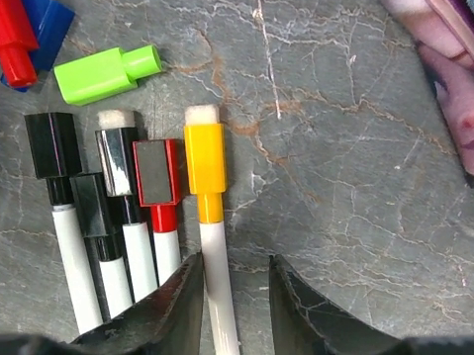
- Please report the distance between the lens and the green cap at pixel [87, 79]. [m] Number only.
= 0.129
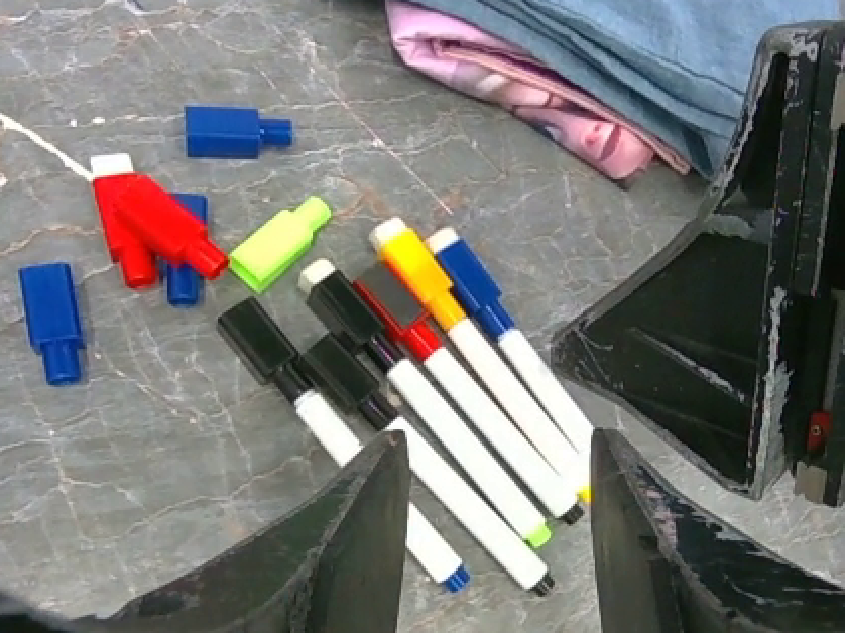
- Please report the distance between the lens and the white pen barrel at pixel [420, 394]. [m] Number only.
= 0.244
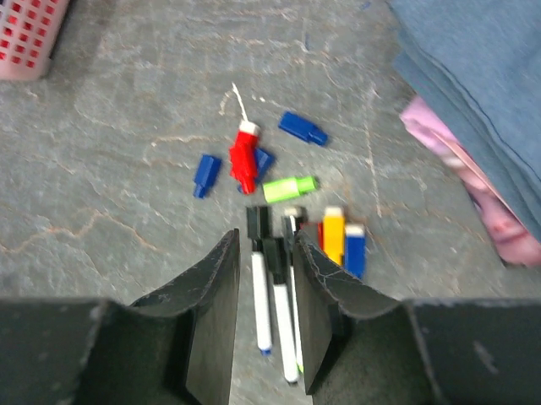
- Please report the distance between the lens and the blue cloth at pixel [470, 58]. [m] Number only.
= 0.157
